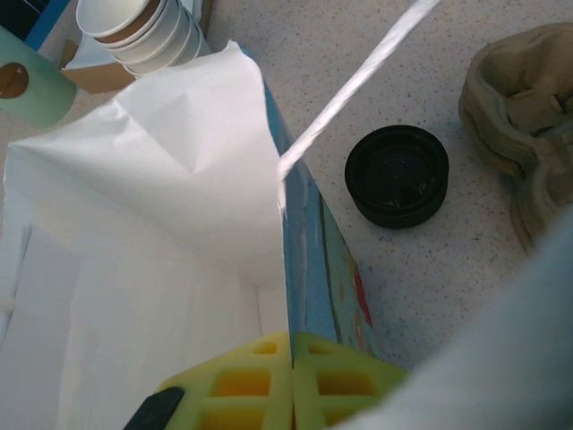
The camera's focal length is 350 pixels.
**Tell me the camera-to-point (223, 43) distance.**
I'd estimate 0.501 m.

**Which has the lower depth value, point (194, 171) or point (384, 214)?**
Point (194, 171), it seems.

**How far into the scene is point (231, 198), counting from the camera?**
Approximately 0.188 m.

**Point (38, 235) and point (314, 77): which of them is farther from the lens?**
It would be point (314, 77).

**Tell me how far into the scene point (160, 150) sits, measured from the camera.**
The depth is 0.153 m.

